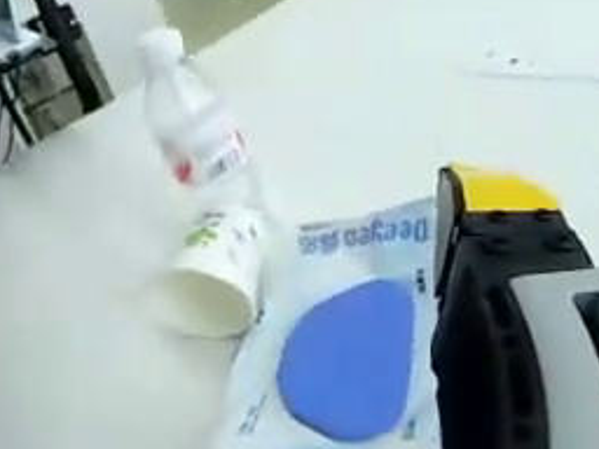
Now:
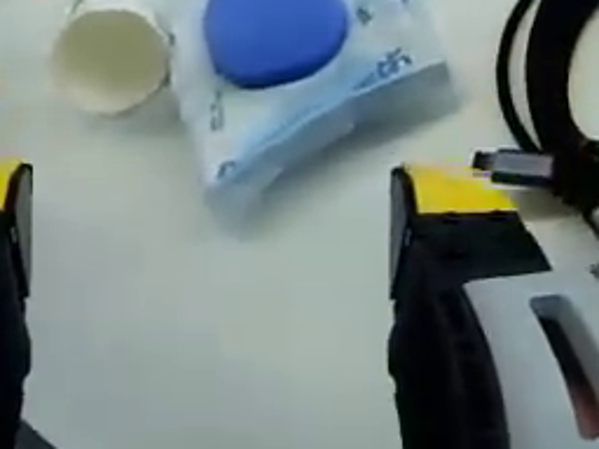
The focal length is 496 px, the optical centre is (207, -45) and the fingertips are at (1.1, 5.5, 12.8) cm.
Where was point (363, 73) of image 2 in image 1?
out of view
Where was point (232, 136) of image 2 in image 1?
[249, 446]
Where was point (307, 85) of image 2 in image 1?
out of view
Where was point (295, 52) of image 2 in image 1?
[339, 416]
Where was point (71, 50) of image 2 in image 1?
[166, 281]
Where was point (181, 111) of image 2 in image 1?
[230, 385]
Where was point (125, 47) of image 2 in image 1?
[215, 301]
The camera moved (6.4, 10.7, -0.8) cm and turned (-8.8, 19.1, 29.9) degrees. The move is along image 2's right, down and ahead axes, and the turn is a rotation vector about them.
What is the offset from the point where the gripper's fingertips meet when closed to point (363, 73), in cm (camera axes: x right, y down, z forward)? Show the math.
Match in image 1: out of view, so can't triangulate
Depth by eye ≈ 18.6 cm
Right of the camera ≈ 6.2 cm
Down from the camera ≈ 4.7 cm
From the fingertips = (right, down, depth) − fingertips = (6.2, 4.7, 18.6) − (1.1, 5.5, 12.8) = (5.1, -0.8, 5.8) cm
If I closed now, would that point be between the fingertips? no
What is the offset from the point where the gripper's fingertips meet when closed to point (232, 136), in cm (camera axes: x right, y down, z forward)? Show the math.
Match in image 1: (249, 446)
Lens distortion: too large to triangulate
Depth by eye ≈ 21.0 cm
Right of the camera ≈ 1.1 cm
Down from the camera ≈ 8.1 cm
From the fingertips = (right, down, depth) − fingertips = (1.1, 8.1, 21.0) − (1.1, 5.5, 12.8) = (0.0, 2.6, 8.2) cm
If I closed now, would that point be between the fingertips? no
